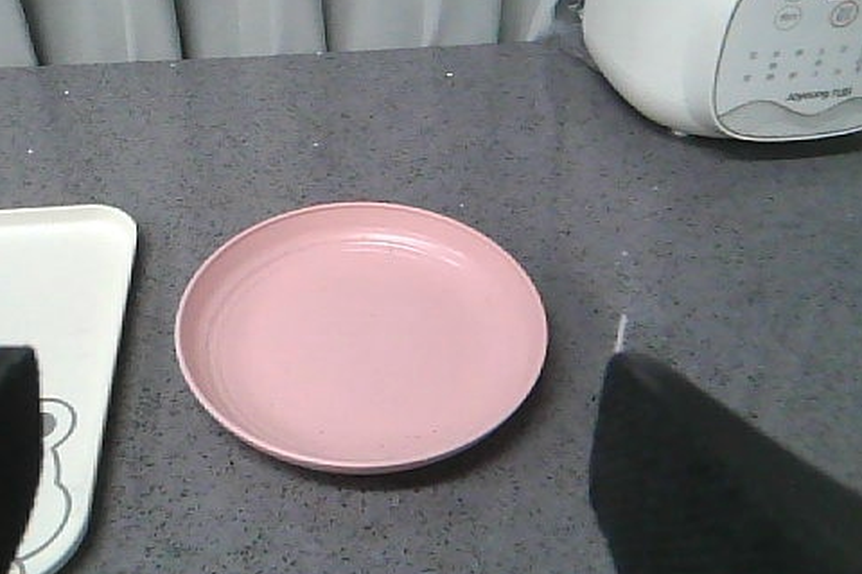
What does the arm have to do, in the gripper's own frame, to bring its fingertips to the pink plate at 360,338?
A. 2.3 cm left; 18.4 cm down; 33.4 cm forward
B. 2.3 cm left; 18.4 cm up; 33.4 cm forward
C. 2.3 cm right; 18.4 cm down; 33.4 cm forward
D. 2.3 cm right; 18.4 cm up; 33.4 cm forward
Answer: C. 2.3 cm right; 18.4 cm down; 33.4 cm forward
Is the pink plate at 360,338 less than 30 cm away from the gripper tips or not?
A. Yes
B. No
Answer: B. No
